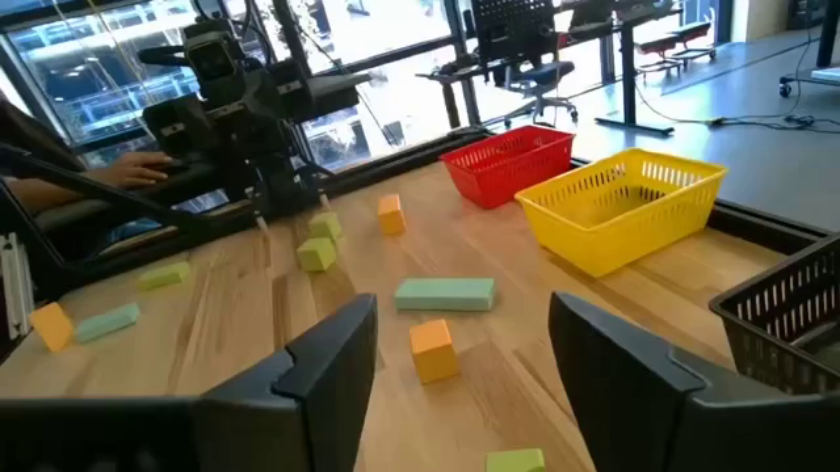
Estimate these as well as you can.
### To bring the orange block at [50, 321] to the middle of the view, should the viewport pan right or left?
left

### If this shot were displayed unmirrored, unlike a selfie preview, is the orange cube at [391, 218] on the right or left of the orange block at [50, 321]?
right

